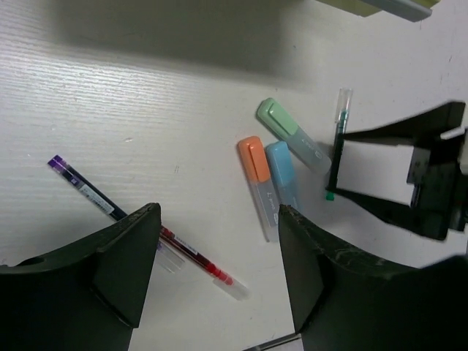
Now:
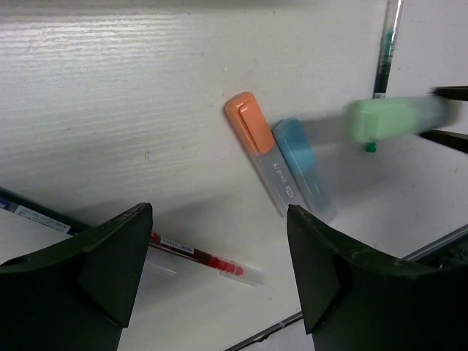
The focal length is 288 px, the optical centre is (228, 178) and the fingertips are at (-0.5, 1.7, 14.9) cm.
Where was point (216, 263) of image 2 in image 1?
[212, 269]
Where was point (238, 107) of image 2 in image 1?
[248, 145]
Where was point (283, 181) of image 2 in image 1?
[272, 208]
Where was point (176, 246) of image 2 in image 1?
[185, 245]
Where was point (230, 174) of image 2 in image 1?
[234, 196]
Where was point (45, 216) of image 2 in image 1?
[99, 196]
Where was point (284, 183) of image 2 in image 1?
[273, 210]
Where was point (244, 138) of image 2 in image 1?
[249, 169]
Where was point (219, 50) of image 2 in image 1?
[237, 106]
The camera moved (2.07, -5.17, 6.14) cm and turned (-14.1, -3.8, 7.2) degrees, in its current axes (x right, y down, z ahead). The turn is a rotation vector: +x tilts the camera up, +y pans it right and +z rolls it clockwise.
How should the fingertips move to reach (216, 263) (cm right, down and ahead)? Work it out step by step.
Same point in image 1: (212, 269)
Lens distortion: small
Corrected for the turn = (212, 269) rotated by (14.1, 3.8, -7.2) degrees = (238, 195)
Parallax in y = 195 − 263 = -68 px
Pixels from centre = 195 − 178 = 17 px
Depth = (focal length × move down − pixels from centre × move ahead) / parallax = (288 × (-5.17) − 17 × 6.14) / (-68) = (-1488.96 − 104.38) / (-68) = -1593.34 / (-68) = 23.4 cm
Right of the camera = (x − centre x) × depth / focal length = (216 − 228) × 23.4 / 288 = -1.0 cm
Down from the camera = (y − centre y) × depth / focal length = (263 − 178) × 23.4 / 288 = 6.9 cm
From the fingertips = (right, down, depth) − fingertips = (-1.0, 6.9, 23.4) − (-0.5, 1.7, 14.9) = (-0.5, 5.2, 8.5) cm
If I closed now, would that point be between the fingertips? no
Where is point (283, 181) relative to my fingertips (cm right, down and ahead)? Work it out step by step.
Same point in image 1: (272, 208)
Lens distortion: small
Corrected for the turn = (272, 208) rotated by (14.1, 3.8, -7.2) degrees = (291, 130)
Parallax in y = 130 − 181 = -51 px
Pixels from centre = 130 − 178 = -48 px
Depth = (focal length × move down − pixels from centre × move ahead) / parallax = (288 × (-5.17) − (-48) × 6.14) / (-51) = (-1488.96 − (-294.72)) / (-51) = -1194.24 / (-51) = 23.4 cm
Right of the camera = (x − centre x) × depth / focal length = (283 − 228) × 23.4 / 288 = 4.5 cm
Down from the camera = (y − centre y) × depth / focal length = (181 − 178) × 23.4 / 288 = 0.2 cm
From the fingertips = (right, down, depth) − fingertips = (4.5, 0.2, 23.4) − (-0.5, 1.7, 14.9) = (5.0, -1.5, 8.5) cm
If I closed now, would that point be between the fingertips? no
